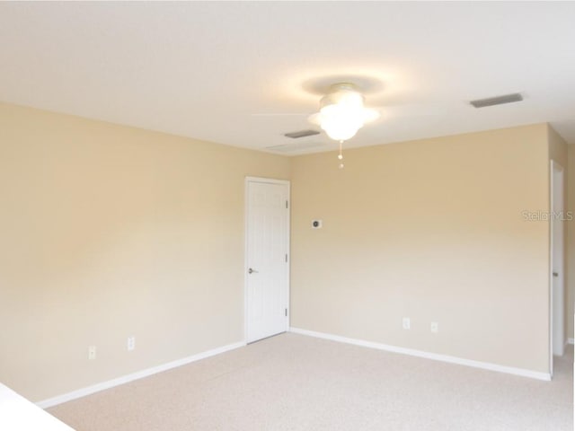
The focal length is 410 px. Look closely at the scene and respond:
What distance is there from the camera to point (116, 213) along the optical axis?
152 inches

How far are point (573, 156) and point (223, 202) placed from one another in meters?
4.34

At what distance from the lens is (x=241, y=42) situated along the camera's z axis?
83.0 inches

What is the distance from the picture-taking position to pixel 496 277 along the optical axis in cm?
412

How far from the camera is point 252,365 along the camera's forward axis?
4.34 m

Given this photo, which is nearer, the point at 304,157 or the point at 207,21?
the point at 207,21

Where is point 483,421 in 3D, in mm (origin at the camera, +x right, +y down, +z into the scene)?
(1489, 1564, 3090)

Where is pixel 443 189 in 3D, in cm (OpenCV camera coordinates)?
(171, -28, 448)

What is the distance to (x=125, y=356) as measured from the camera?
153 inches

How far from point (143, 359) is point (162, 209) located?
1.51m

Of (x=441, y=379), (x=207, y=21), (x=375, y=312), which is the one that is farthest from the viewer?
(x=375, y=312)

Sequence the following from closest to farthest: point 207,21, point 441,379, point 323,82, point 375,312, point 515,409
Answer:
1. point 207,21
2. point 323,82
3. point 515,409
4. point 441,379
5. point 375,312

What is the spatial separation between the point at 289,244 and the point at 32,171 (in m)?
3.30

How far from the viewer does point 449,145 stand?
14.5 ft

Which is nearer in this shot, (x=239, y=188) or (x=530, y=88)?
(x=530, y=88)

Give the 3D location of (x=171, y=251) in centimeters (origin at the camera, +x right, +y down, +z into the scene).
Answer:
(-123, 38, 430)

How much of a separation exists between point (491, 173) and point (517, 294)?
1223 millimetres

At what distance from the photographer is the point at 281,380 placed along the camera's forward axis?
3.92 meters

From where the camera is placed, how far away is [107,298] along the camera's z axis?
3762 millimetres

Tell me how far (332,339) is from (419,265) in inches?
60.2

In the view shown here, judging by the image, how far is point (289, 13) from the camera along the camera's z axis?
1.82 metres

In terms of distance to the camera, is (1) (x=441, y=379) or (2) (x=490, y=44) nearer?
(2) (x=490, y=44)

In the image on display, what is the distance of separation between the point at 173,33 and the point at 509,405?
368cm
